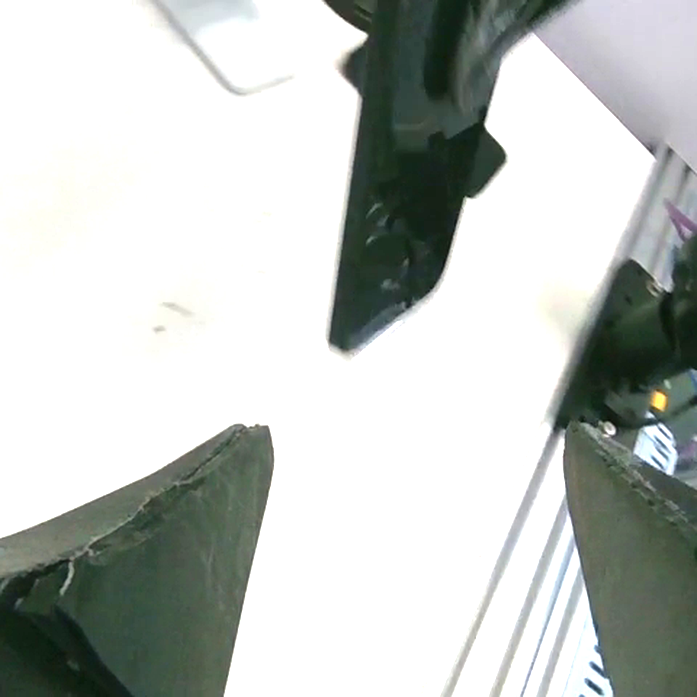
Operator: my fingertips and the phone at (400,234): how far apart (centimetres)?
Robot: 7.8 cm
